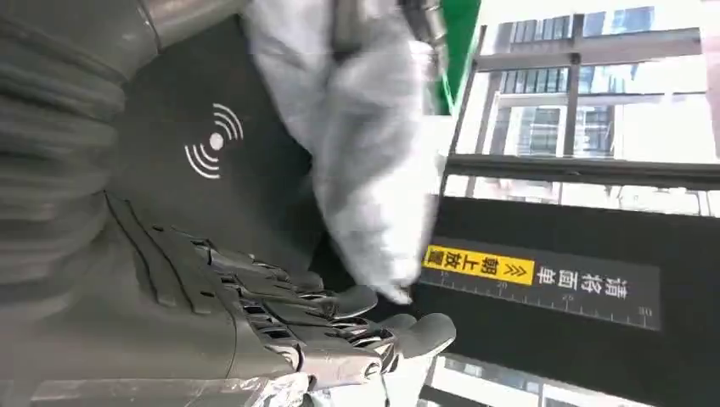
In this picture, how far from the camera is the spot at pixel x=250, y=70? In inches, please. 11.8 in, roughly.
